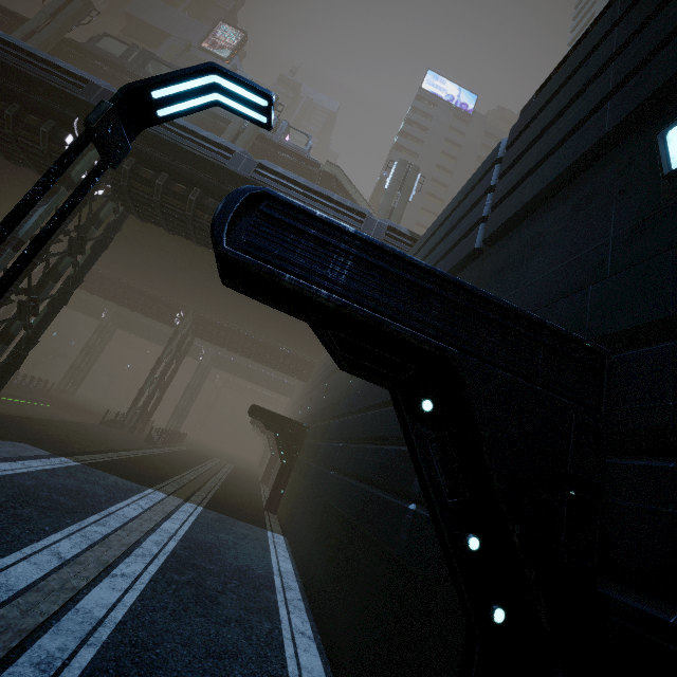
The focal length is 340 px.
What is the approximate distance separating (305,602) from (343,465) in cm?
336

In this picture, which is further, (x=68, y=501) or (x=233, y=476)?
(x=233, y=476)

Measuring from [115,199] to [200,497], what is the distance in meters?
13.7

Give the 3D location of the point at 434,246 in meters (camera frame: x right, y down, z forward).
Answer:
(2.95, -2.82, 10.41)

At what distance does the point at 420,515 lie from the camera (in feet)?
16.4

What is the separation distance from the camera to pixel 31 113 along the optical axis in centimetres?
1316

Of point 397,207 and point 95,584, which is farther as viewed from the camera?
point 397,207

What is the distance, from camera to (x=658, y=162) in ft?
11.9

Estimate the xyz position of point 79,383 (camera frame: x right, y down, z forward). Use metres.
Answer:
(-33.59, 5.84, 43.97)

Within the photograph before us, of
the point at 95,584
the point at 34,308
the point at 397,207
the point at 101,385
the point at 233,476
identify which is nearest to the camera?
the point at 95,584

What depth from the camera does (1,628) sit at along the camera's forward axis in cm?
420

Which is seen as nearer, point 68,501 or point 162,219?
point 68,501

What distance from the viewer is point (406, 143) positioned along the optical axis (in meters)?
52.1

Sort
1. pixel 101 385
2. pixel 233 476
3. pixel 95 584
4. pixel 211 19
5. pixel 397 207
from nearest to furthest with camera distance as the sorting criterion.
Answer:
pixel 95 584, pixel 233 476, pixel 397 207, pixel 101 385, pixel 211 19

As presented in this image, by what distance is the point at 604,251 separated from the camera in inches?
158

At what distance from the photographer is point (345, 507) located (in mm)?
8234

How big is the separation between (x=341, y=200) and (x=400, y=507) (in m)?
12.7

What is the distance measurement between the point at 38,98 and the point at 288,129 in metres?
23.9

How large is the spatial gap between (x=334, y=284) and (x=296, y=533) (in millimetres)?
12934

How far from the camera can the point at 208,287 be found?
2541 centimetres

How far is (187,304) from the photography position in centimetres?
3150

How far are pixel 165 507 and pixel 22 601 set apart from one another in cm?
758

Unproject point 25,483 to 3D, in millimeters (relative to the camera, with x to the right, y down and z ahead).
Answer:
(-8455, 3934, 9156)
